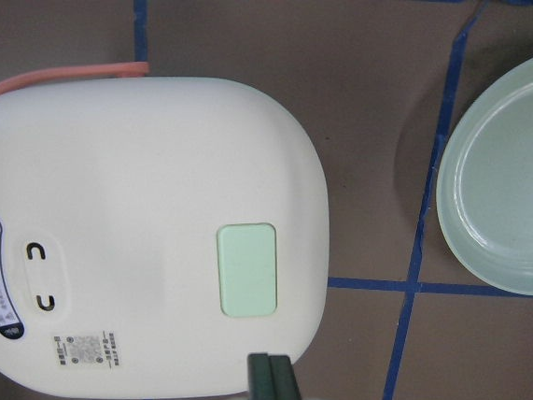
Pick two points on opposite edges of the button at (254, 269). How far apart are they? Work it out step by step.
Physical size ≈ 2.6 cm
Edges: (219, 271), (276, 269)
Apparent size = √((276 - 219)² + (271 - 269)²) = 57 px
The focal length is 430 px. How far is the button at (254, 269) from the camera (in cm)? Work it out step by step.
Depth = focal length × physical size / apparent size = 430 × 2.6 / 57 = 19.6 cm
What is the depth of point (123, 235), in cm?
18.7
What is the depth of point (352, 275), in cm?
38.9
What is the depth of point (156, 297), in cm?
19.5
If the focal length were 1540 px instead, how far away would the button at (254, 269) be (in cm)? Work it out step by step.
Depth = focal length × physical size / apparent size = 1540 × 2.6 / 57 = 70.2 cm
